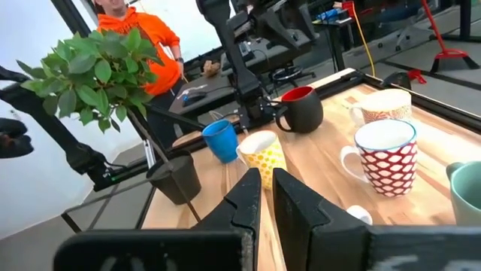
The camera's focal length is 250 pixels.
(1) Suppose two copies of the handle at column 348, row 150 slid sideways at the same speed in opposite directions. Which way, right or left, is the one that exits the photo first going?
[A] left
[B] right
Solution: [B] right
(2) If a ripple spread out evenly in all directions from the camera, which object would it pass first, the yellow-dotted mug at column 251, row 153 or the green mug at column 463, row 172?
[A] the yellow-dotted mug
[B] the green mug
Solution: [B] the green mug
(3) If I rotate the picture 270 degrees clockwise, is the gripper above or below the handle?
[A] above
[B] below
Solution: [B] below
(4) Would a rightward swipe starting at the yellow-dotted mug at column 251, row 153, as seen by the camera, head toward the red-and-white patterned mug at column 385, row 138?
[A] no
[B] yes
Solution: [B] yes
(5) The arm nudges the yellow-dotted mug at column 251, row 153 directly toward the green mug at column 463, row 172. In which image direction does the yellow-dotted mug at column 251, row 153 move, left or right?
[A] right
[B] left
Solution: [A] right
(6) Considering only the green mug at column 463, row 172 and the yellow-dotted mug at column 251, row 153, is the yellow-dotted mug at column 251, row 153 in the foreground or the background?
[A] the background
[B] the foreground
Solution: [A] the background
